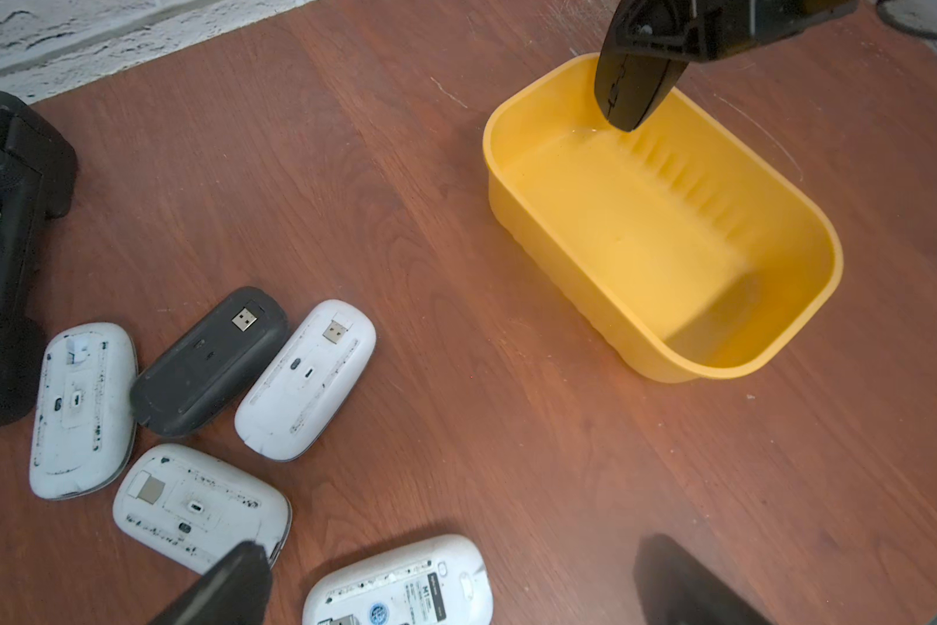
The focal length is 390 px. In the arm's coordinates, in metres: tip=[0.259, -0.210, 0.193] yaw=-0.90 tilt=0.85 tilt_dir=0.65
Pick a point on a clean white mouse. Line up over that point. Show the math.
Clean white mouse: at (292, 400)
Going straight down, the gripper lands at: (452, 513)
Gap right in the image ≈ -0.108 m
Gap up in the image ≈ 0.067 m
Image right, in the arm's axes = (cos(yaw), sin(yaw)) = (cos(-0.90), sin(-0.90)) = (0.622, -0.783)
Image up, in the arm's axes = (-sin(yaw), cos(yaw)) = (0.783, 0.622)
Move = gap right × image right + gap up × image up = -0.108 × (0.622, -0.783) + 0.067 × (0.783, 0.622) = (-0.015, 0.126) m
Goal = tip + move = (0.259, -0.210) + (-0.015, 0.126) = (0.244, -0.084) m
Length of the move = √((-0.015)² + 0.126²) = 0.127 m
Lined up before moving (within 0.02 m)? 0.127 ≥ 0.02, so no
